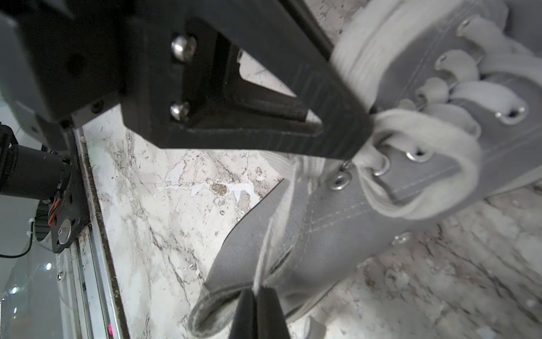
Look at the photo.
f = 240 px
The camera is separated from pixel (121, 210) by 10.4 inches.
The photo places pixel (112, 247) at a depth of 10.1 inches.
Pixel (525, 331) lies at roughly 4.4 inches from the camera.
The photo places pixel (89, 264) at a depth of 10.3 inches.
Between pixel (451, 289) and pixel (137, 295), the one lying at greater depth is pixel (137, 295).
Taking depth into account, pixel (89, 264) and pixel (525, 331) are 14.1 inches apart.
